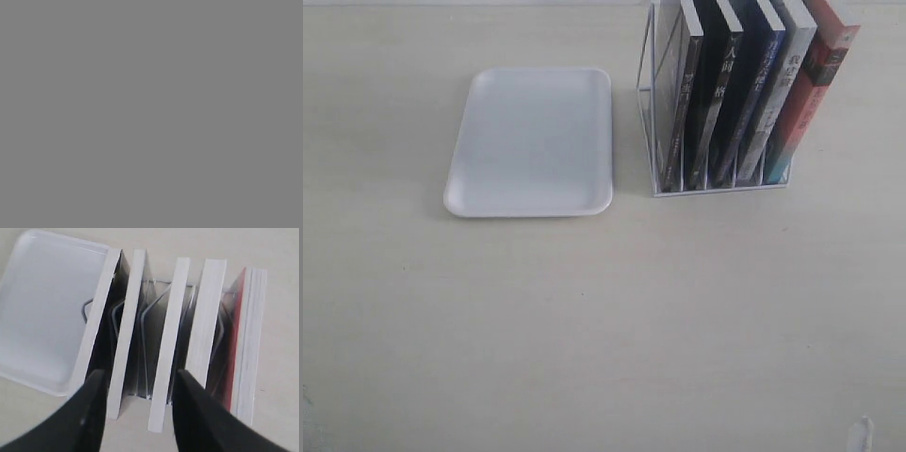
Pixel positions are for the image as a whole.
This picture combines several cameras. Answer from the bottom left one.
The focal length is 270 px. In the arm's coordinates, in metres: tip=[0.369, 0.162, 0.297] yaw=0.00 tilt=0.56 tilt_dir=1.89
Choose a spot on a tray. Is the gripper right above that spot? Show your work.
Tray: at (33, 306)
Going straight down, the gripper lands at: (163, 378)
Offset right in the picture ~ -0.244 m
Offset up in the picture ~ 0.105 m
Picture right, in the arm's axes = (cos(yaw), sin(yaw)) = (cos(0.00), sin(0.00)) = (1.000, 0.000)
Picture up, in the arm's axes = (-sin(yaw), cos(yaw)) = (0.000, 1.000)
Move = offset right * picture right + offset up * picture up = -0.244 * (1.000, 0.000) + 0.105 * (0.000, 1.000) = (-0.244, 0.105) m
Goal = tip + move = (0.369, 0.162) + (-0.244, 0.105) = (0.125, 0.267) m
Length of the move = sqrt((-0.244)**2 + 0.105**2) = 0.266 m
Lined up (within 0.02 m)? 0.266 >= 0.02, so no
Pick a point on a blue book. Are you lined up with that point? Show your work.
Blue book: at (170, 339)
Going straight down, the gripper lands at: (163, 378)
Offset right in the picture ~ 0.005 m
Offset up in the picture ~ 0.030 m
Picture right, in the arm's axes = (cos(yaw), sin(yaw)) = (cos(0.00), sin(0.00)) = (1.000, 0.000)
Picture up, in the arm's axes = (-sin(yaw), cos(yaw)) = (0.000, 1.000)
Move = offset right * picture right + offset up * picture up = 0.005 * (1.000, 0.000) + 0.030 * (0.000, 1.000) = (0.005, 0.030) m
Goal = tip + move = (0.369, 0.162) + (0.005, 0.030) = (0.374, 0.192) m
Length of the move = sqrt(0.005**2 + 0.030**2) = 0.030 m
Lined up (within 0.02 m)? 0.030 >= 0.02, so no
